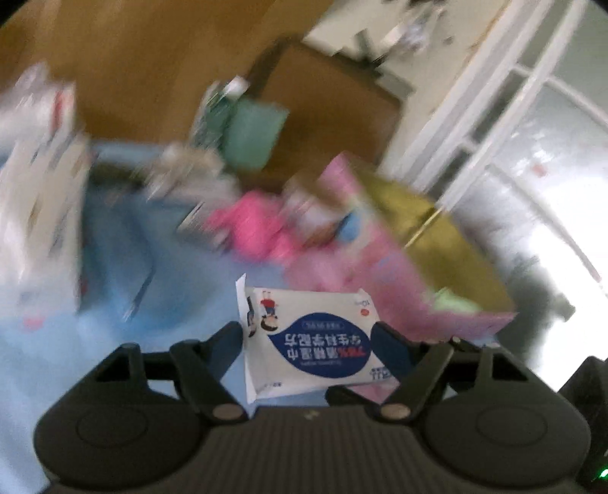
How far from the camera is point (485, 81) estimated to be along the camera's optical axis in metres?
0.50

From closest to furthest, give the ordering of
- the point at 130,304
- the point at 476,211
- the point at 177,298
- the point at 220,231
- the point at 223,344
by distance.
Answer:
the point at 223,344 → the point at 130,304 → the point at 177,298 → the point at 220,231 → the point at 476,211

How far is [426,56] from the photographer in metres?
0.46

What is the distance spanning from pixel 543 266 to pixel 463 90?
18.09 inches

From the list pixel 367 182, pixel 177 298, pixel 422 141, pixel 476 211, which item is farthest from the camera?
pixel 422 141

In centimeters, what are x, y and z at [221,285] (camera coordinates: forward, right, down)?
(22.2, -7.4, 2.4)

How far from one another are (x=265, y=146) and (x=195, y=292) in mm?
284

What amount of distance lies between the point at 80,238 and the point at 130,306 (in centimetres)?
7.4

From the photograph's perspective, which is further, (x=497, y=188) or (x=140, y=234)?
(x=497, y=188)

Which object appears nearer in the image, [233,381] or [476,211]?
[233,381]

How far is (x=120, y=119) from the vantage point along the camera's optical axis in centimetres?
32.9

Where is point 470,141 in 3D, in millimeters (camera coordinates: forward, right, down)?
(575, 403, -291)

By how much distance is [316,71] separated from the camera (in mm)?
402

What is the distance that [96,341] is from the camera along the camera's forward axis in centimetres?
13.3

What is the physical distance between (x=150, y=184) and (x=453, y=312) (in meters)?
0.35

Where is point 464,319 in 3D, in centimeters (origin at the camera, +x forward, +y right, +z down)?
(28.4, 17.9, 7.3)

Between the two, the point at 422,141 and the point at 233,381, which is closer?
the point at 233,381

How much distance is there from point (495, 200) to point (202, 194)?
1.914 ft

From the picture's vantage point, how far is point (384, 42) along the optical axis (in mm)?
395

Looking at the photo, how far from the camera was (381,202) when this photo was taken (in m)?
0.53

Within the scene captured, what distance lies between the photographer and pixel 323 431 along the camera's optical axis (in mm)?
51

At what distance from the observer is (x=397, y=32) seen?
0.36 metres

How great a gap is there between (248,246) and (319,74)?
353 millimetres
